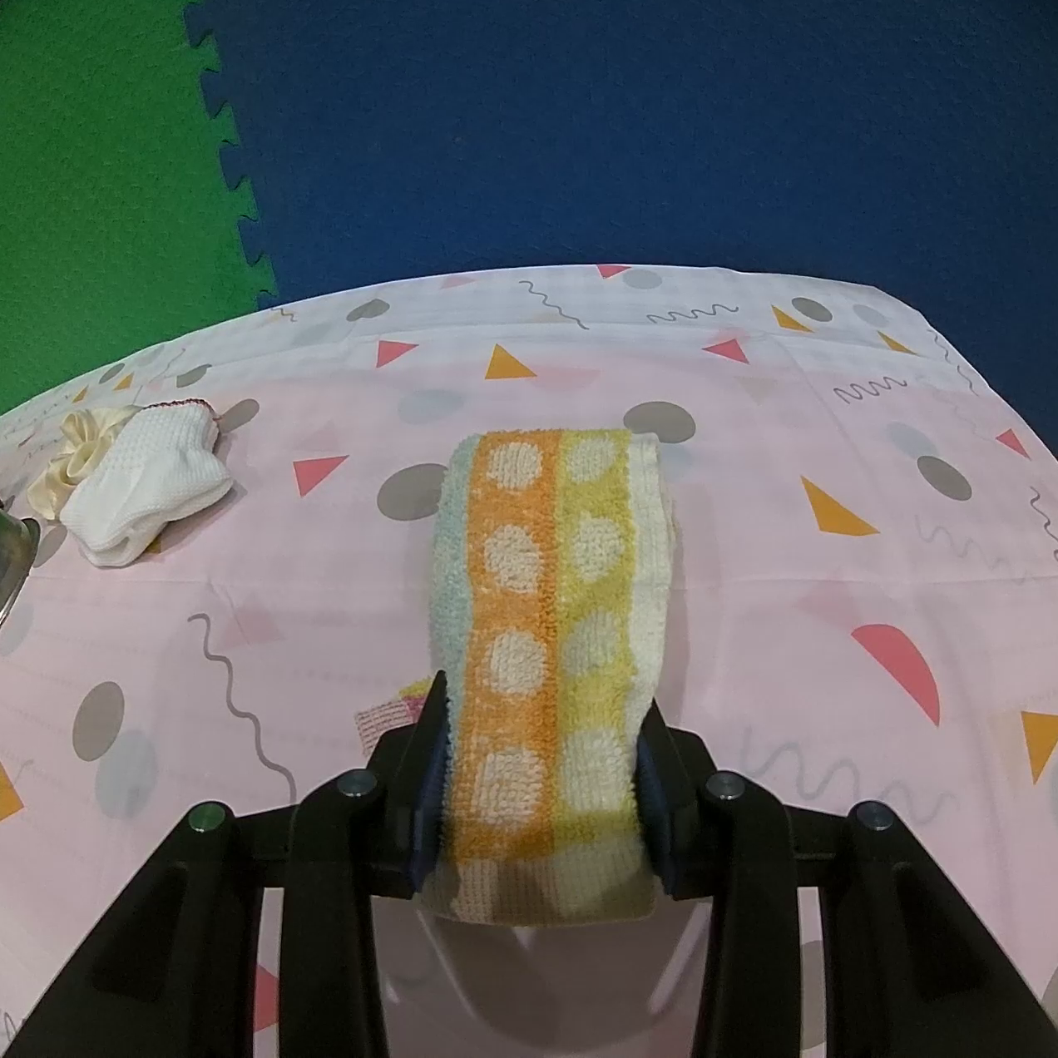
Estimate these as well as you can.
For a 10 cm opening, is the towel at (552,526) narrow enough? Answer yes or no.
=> Yes
